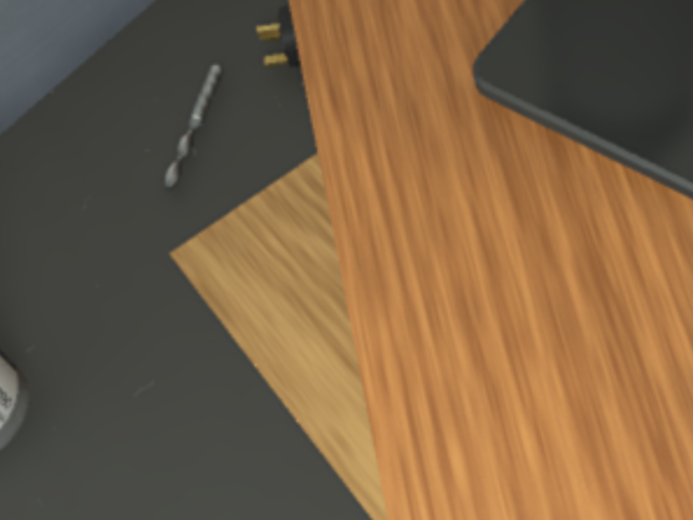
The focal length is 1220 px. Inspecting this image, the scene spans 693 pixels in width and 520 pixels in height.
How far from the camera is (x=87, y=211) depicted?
0.799 m

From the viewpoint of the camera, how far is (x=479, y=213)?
1.270ft

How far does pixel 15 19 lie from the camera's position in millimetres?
917

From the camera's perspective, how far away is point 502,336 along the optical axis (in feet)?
1.195

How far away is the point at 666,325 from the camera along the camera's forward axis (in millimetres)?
355

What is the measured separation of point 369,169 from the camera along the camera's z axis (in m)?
0.404

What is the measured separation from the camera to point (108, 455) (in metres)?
0.712
